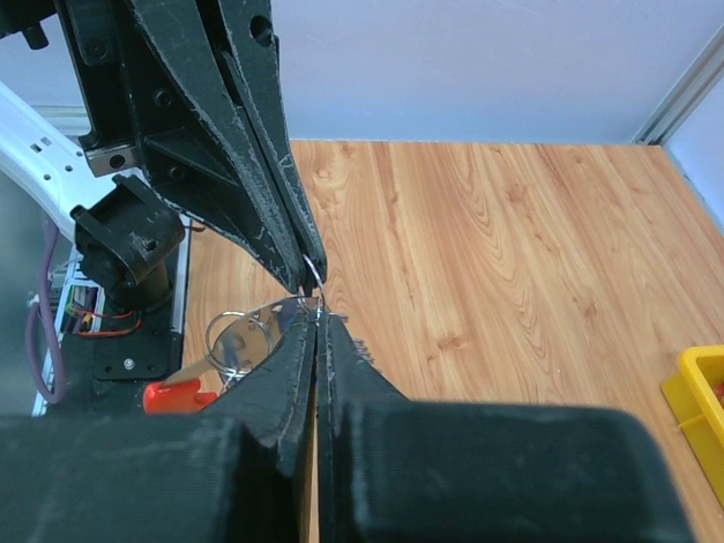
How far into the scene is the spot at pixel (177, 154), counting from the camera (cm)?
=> Maybe 17.0 cm.
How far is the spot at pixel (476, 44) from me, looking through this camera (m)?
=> Somewhere near 0.673 m.
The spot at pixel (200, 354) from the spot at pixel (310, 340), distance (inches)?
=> Around 15.9 in, point to point.
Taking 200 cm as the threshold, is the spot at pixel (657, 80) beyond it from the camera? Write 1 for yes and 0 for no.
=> 0
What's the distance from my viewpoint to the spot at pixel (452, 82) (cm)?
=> The depth is 71.6 cm.
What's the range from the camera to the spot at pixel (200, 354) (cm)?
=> Somewhere near 49.0 cm.
